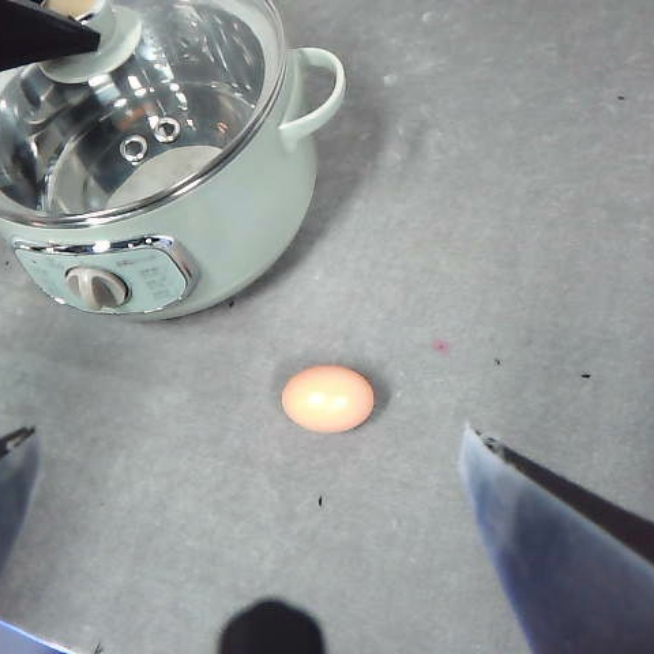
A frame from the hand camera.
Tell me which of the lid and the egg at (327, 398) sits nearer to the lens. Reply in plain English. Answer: The egg.
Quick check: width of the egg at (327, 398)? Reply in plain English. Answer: About 5.8 cm.
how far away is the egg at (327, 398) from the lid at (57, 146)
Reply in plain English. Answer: Approximately 27.6 cm.
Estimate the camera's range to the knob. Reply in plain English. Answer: It's 38.6 cm away.
